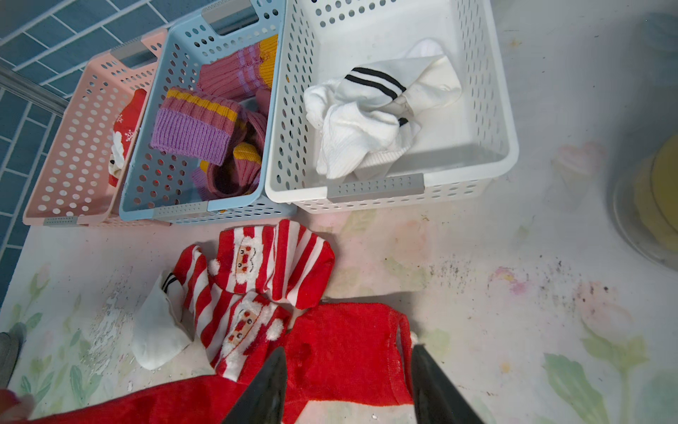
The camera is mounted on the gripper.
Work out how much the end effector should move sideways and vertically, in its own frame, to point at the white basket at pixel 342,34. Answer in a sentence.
It's 0.003 m left and 0.161 m up.
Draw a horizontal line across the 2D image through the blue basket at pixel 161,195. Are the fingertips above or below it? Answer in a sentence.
The fingertips appear below the blue basket at pixel 161,195 in the 2D image.
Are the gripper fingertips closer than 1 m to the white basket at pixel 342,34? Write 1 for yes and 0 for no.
1
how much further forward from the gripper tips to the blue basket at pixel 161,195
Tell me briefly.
0.252 m along the approach axis.
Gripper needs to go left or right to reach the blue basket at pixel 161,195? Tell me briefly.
Easy: left.
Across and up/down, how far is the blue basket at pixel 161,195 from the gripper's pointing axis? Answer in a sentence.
Shift 0.259 m left and 0.034 m down.
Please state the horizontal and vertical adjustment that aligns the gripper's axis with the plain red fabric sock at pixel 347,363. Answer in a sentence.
Move 0.004 m right and 0.135 m down.
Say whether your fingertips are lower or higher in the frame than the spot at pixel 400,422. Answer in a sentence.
In the frame, the fingertips appear higher than the spot at pixel 400,422.
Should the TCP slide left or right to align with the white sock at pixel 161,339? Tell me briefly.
Looks like left.
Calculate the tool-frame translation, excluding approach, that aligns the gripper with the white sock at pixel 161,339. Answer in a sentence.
Move 0.231 m left and 0.173 m down.
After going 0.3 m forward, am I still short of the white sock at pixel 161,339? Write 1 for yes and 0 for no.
0
